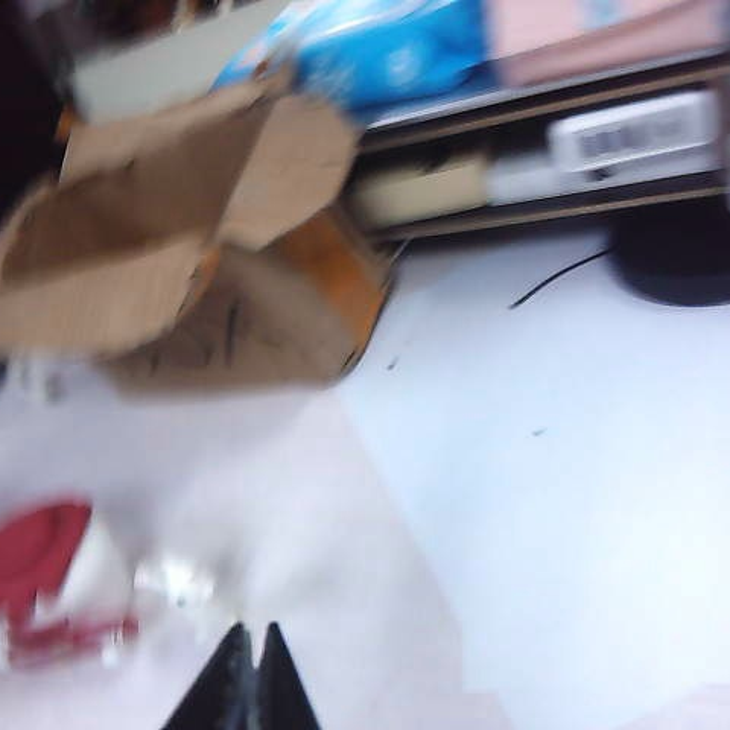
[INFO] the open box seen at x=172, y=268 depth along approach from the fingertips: 25.5 cm.
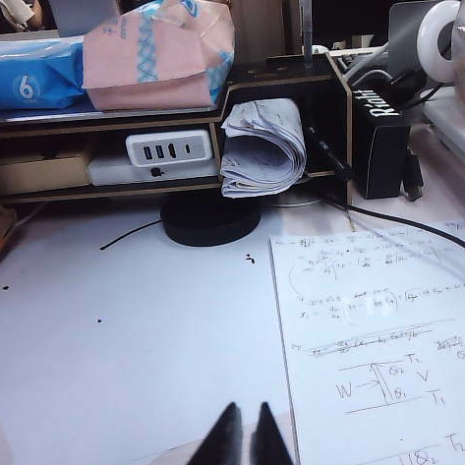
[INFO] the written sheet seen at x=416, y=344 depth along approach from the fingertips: 15.9 cm.
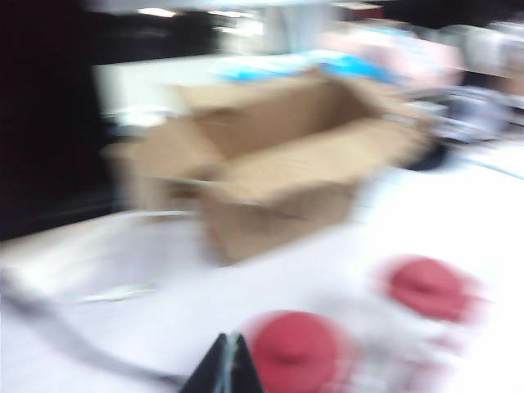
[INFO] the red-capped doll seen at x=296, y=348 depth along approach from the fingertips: 7.3 cm.
